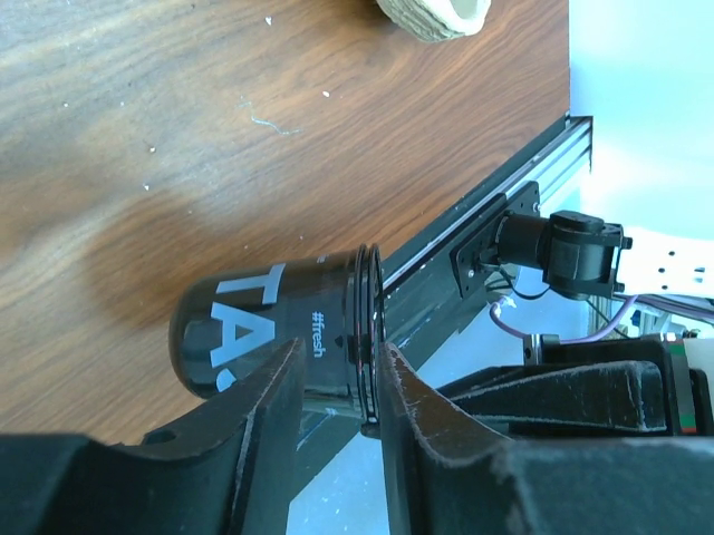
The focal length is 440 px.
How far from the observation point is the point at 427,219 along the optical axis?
18.05 inches

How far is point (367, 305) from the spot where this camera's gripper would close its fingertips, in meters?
0.037

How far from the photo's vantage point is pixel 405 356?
1.553ft

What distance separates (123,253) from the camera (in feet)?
0.841

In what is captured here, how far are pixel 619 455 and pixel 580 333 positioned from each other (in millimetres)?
959

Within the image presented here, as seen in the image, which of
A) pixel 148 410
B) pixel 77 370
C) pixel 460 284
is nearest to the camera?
pixel 77 370

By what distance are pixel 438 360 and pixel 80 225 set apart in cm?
40.2

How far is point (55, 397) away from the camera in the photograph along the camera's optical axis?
24.8 cm

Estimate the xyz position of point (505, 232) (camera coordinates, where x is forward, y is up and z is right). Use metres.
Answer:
(0.528, 0.047, 0.172)

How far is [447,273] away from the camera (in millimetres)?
500

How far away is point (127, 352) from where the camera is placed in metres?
0.271

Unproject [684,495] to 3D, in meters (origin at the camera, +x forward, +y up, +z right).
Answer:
(0.031, -0.016, 0.023)

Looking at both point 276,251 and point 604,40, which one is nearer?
point 276,251

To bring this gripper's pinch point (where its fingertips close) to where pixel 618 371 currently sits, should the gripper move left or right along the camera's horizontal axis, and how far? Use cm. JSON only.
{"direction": "right", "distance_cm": 9.6}

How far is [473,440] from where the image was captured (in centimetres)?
6.7

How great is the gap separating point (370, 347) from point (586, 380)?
3.22 inches

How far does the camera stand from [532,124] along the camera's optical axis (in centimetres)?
57.2

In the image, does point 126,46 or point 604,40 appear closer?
point 126,46

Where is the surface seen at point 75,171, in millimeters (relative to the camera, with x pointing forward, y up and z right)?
(230, 54, -154)

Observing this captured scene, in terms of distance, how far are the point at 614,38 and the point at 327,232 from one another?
53.2cm

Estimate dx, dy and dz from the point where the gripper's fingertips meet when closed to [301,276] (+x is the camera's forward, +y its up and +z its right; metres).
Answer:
(0.050, 0.022, -0.020)

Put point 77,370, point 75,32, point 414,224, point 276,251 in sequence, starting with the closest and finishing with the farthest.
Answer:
point 75,32 < point 77,370 < point 276,251 < point 414,224

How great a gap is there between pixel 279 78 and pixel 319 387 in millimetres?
221

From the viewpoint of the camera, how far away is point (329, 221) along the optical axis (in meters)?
0.363

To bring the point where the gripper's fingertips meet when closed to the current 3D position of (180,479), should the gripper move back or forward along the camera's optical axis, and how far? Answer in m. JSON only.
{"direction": "back", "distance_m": 0.101}

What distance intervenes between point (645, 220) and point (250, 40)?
0.689 meters
